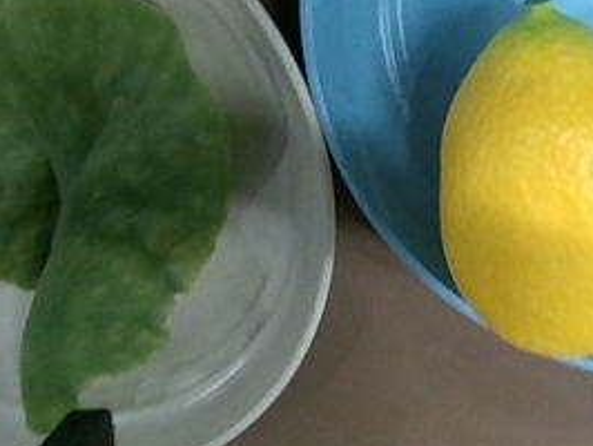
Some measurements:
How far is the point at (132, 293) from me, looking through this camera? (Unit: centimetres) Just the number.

27.2

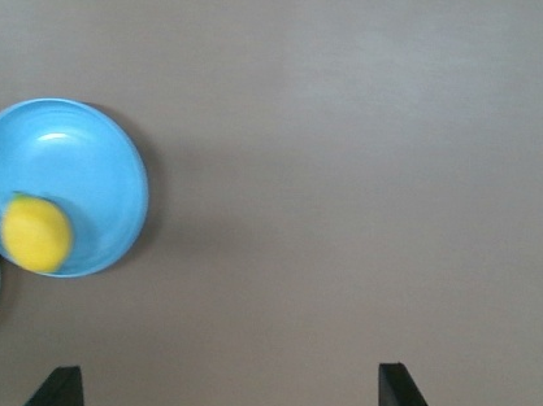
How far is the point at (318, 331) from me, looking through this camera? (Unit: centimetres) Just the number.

58.1

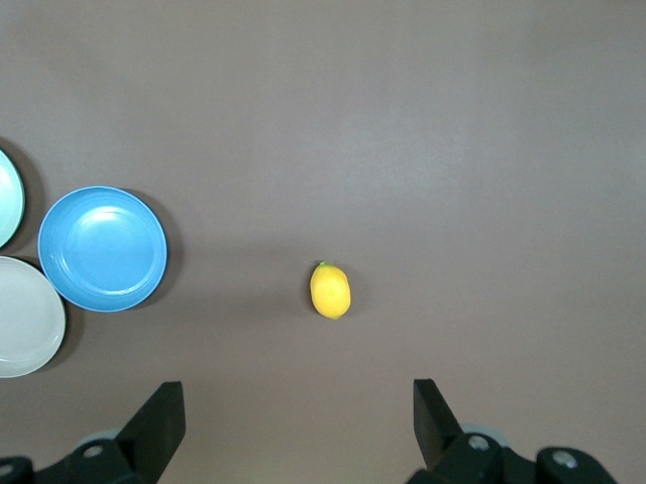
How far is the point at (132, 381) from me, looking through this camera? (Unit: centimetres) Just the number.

65.3

